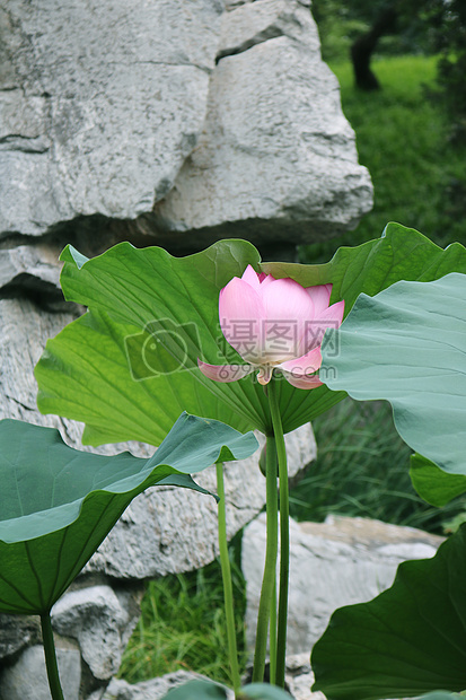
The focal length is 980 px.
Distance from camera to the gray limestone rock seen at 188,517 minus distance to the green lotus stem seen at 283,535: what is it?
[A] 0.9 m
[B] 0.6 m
B
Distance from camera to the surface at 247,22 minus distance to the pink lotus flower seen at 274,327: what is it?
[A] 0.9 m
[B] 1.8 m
A
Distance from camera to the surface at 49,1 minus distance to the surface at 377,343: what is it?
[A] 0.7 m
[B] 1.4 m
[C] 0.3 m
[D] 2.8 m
A
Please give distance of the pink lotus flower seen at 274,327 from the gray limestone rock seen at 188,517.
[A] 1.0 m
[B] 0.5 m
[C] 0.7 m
C
